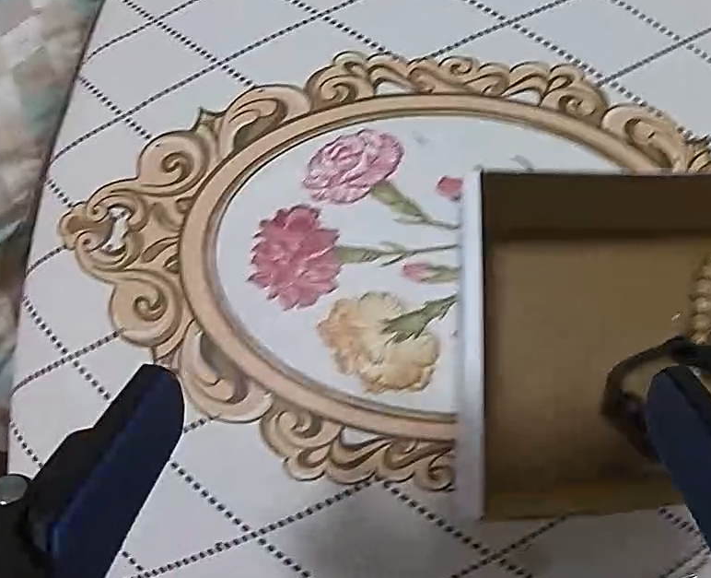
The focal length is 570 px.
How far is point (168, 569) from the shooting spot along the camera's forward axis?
24.0cm

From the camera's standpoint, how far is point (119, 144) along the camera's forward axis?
0.944 feet

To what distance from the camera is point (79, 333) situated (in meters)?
0.268

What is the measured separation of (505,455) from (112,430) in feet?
0.605

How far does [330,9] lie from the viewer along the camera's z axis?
290 mm

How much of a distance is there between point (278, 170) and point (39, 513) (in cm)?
22.4

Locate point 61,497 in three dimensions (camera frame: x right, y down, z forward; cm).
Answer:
(-4.4, 3.2, 7.3)

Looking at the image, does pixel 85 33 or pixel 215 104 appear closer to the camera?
pixel 215 104

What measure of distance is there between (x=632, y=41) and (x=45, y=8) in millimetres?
374

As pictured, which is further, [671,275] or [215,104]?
[215,104]

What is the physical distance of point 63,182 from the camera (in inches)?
11.31

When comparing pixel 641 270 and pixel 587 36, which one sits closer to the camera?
pixel 641 270

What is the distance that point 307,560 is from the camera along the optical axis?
235 mm

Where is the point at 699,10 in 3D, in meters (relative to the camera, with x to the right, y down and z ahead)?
(0.207, -0.163, 0.265)

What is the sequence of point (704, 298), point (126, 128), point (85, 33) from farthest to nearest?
point (85, 33), point (126, 128), point (704, 298)

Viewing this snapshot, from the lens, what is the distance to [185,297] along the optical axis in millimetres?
265

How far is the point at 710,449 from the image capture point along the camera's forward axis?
8.0 cm

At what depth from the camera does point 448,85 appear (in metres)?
0.272

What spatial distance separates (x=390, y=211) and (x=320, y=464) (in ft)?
0.394

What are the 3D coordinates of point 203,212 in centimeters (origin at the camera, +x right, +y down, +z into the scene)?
(-7.6, -3.6, 27.3)

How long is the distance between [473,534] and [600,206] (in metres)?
0.150

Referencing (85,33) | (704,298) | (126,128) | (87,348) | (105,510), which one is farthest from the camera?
(85,33)

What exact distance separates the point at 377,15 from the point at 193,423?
233mm
